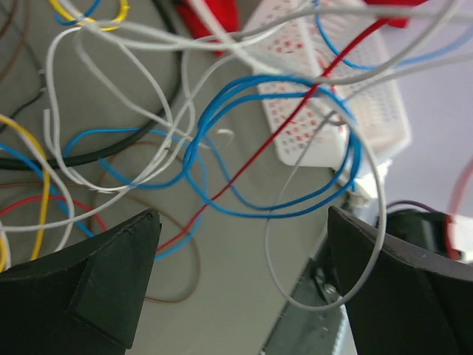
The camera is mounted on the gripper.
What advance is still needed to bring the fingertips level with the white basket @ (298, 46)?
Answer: 222 millimetres
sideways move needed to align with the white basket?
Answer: 58 millimetres to the right
